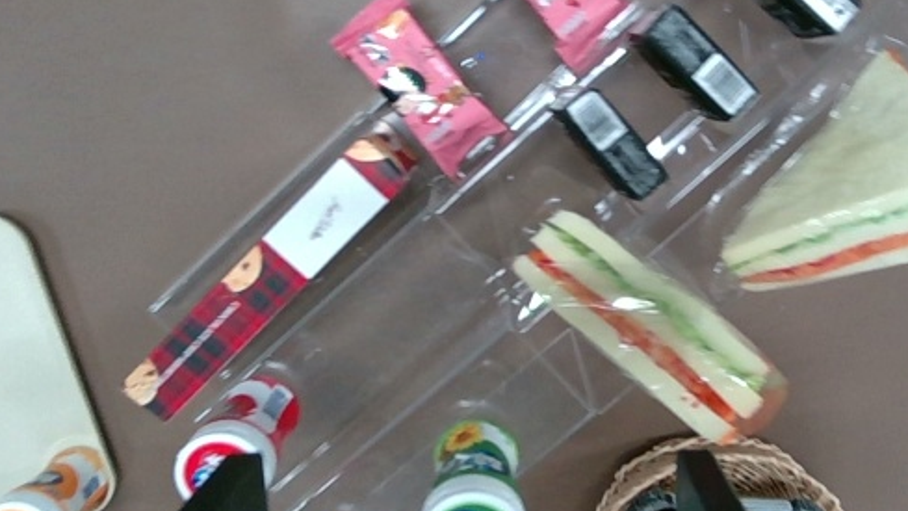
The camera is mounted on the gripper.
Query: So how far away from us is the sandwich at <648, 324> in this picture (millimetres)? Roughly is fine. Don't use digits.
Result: Three hundred sixty millimetres
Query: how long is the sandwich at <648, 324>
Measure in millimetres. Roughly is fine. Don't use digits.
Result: One hundred fifty-three millimetres
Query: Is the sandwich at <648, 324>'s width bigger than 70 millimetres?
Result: No
